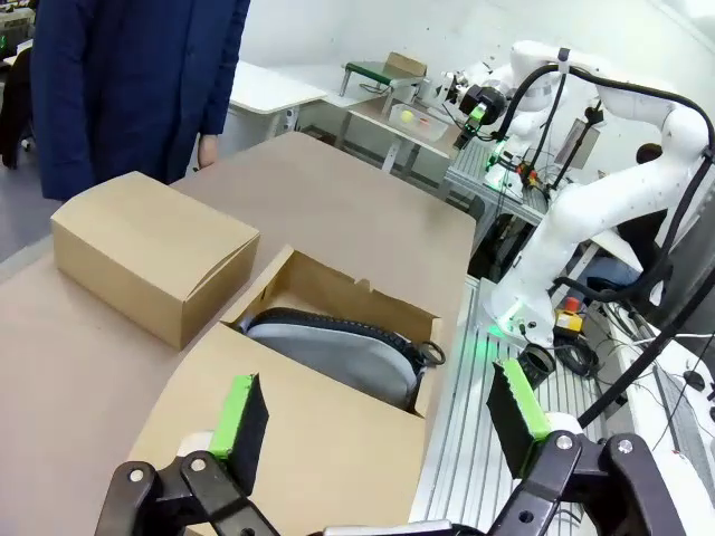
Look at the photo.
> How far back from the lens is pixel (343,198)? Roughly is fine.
901 millimetres.
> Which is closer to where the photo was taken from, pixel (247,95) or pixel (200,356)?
Pixel (200,356).
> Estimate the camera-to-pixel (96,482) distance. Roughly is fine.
294 millimetres.
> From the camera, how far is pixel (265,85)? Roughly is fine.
1399 millimetres.
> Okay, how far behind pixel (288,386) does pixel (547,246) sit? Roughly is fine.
464 millimetres.
